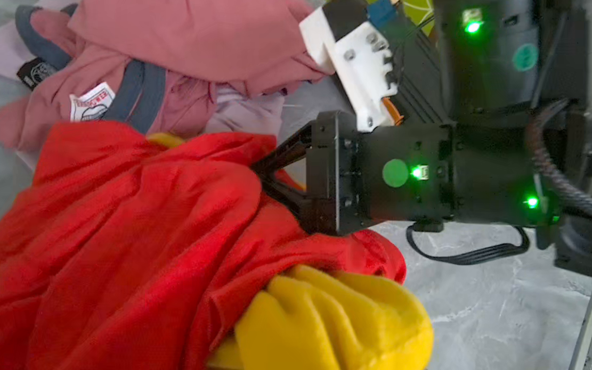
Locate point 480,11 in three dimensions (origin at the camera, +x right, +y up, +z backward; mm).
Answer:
(72, 64, -126)

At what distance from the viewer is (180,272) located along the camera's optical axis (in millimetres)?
155

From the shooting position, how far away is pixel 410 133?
19.3 centimetres

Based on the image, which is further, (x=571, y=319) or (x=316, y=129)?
(x=571, y=319)

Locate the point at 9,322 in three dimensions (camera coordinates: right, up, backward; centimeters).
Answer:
(-12.2, -5.6, -19.0)

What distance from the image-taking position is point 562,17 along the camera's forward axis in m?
0.113

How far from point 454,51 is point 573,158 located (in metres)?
0.066

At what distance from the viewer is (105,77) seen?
1.076 feet

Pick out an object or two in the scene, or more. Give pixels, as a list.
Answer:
- red cloth (107, 265)

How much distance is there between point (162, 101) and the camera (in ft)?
1.114

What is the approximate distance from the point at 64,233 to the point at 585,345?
51.0 centimetres

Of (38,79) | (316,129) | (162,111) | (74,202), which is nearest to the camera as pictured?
(316,129)

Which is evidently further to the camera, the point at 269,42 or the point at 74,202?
the point at 269,42

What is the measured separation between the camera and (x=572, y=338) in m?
0.375

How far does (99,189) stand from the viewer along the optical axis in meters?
0.221

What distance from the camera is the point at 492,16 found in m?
0.125

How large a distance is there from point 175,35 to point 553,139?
1.055 ft

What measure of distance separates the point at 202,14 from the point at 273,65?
79mm
